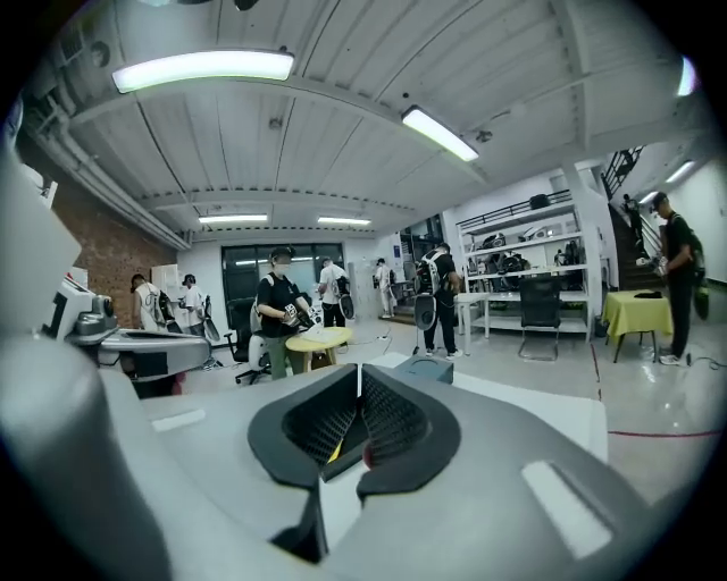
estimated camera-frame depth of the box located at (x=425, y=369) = 0.47 meters.
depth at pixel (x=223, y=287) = 3.85 meters.
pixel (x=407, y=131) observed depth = 1.43 meters.
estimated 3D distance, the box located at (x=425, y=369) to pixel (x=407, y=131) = 2.12 meters.
